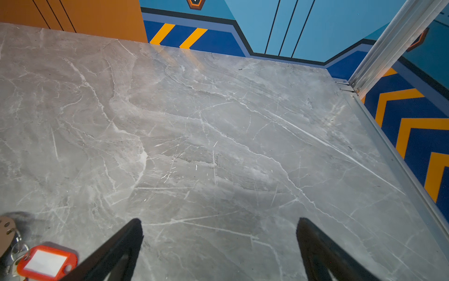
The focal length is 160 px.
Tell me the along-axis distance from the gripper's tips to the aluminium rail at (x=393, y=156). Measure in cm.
16.7 centimeters

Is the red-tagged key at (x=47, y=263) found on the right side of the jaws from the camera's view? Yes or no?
no

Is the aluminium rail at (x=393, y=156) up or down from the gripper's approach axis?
down

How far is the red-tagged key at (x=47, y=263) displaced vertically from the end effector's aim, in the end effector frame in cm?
8.0 centimeters down

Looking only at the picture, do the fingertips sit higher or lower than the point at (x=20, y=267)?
higher

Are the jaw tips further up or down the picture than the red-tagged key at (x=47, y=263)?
up

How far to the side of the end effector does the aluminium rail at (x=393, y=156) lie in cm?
31.0 centimeters to the right

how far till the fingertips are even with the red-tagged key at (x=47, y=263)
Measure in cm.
2.2 centimeters

